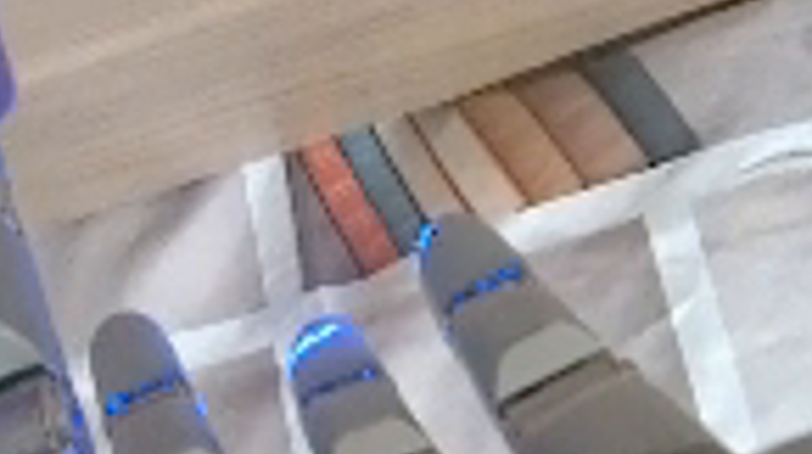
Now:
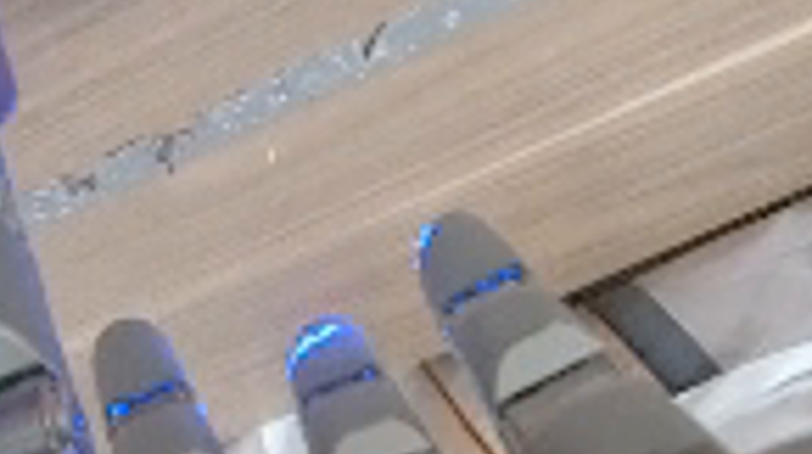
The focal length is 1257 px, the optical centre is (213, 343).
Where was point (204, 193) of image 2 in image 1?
out of view
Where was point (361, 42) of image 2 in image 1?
out of view
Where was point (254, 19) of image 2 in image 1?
out of view
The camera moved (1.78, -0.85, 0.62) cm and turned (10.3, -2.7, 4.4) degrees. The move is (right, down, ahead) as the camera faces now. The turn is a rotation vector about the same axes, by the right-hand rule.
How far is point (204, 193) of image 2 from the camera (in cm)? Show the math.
Match in image 1: out of view, so can't triangulate
Depth ≈ 35.5 cm
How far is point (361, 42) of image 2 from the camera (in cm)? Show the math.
Match in image 1: out of view, so can't triangulate
Depth ≈ 30.9 cm
